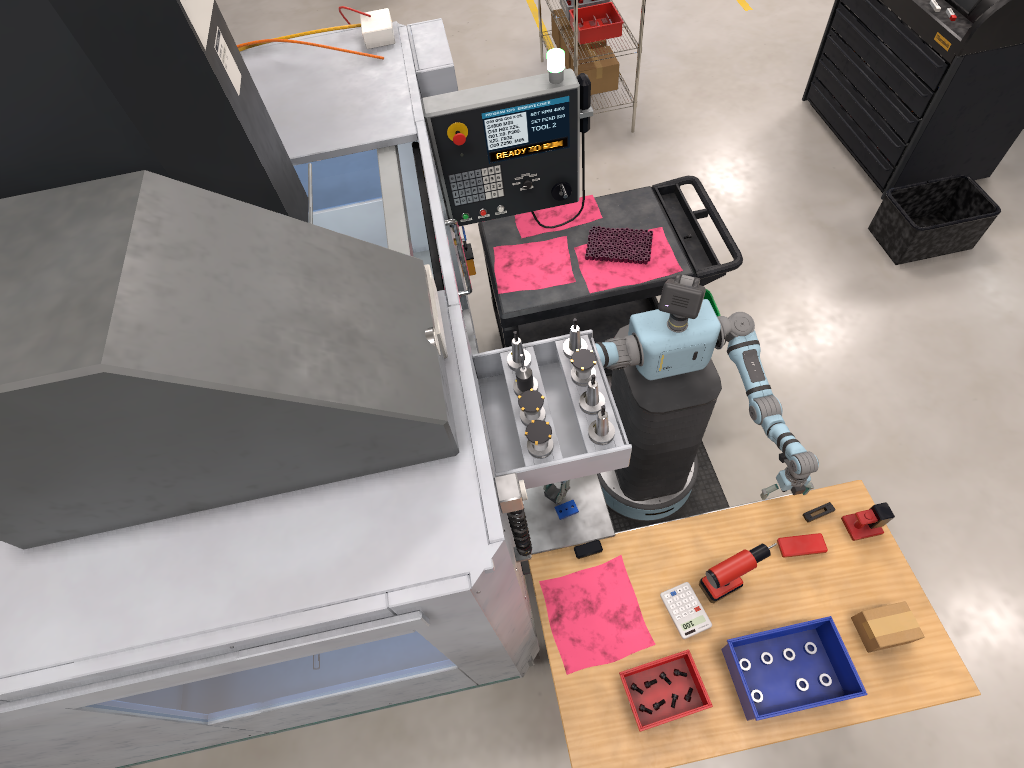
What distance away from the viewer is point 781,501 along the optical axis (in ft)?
6.583

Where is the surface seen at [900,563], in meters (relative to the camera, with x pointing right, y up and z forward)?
(1.203, -0.556, 1.868)

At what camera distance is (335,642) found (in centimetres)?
120.1

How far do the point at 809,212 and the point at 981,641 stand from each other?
268.1cm

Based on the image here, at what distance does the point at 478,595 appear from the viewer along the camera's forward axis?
1.202 meters

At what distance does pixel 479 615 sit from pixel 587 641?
0.652 m

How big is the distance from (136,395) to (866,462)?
3.228 m

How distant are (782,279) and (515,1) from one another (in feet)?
13.552

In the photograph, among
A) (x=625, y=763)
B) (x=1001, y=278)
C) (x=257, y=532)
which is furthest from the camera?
(x=1001, y=278)

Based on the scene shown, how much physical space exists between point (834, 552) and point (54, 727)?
7.121ft

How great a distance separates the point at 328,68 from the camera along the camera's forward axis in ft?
7.146

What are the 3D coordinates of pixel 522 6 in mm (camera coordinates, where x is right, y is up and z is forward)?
(102, 3667, 5858)

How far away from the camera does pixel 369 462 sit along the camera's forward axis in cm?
123.8

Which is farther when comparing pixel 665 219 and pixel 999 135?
pixel 999 135

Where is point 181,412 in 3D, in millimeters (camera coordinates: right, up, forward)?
(-537, -46, 980)

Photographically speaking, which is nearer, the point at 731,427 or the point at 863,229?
the point at 731,427

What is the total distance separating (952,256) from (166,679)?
446.5cm

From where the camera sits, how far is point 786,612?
1.822m

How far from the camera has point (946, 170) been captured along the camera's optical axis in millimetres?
3900

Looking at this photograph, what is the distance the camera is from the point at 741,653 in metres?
1.769

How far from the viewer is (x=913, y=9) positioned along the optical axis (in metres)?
3.434

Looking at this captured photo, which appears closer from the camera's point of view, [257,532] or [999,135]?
[257,532]

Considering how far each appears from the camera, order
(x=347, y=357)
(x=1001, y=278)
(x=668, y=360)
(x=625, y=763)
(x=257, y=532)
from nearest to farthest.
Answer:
(x=347, y=357), (x=257, y=532), (x=625, y=763), (x=668, y=360), (x=1001, y=278)
